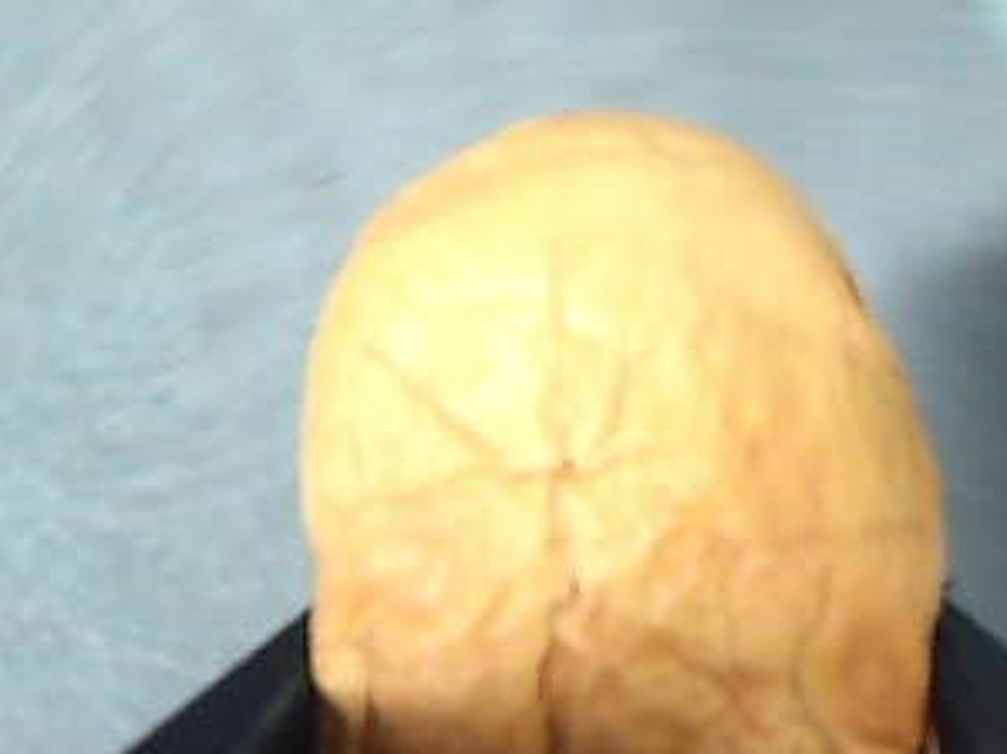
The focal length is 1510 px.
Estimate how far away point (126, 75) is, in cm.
24.9
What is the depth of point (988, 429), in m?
0.230
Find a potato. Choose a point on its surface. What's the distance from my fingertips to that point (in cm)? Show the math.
Where the fingertips would meet: pixel (628, 656), depth ~ 12.3 cm
Potato: pixel (624, 489), depth ~ 9.9 cm
Ahead = object depth - fingertip depth = 9.9 - 12.3 = -2.4 cm
Right of the fingertips ~ 0.0 cm
Down from the fingertips ~ -1.7 cm
Straight-line distance = sqrt(ahead**2 + right**2 + down**2) = sqrt((-2.4)**2 + 0.0**2 + (-1.7)**2) = 2.9 cm
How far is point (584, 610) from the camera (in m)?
0.097
